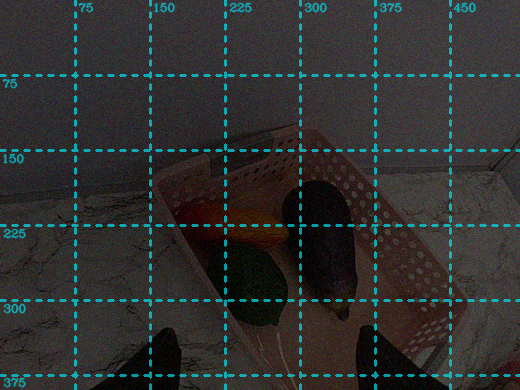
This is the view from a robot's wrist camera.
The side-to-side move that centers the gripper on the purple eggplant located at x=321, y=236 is 53 mm to the right.
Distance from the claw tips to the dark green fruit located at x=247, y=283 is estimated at 128 mm.
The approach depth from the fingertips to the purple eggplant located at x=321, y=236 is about 160 mm.
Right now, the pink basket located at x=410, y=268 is 249 mm from the gripper tips.
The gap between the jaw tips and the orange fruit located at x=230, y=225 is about 168 mm.
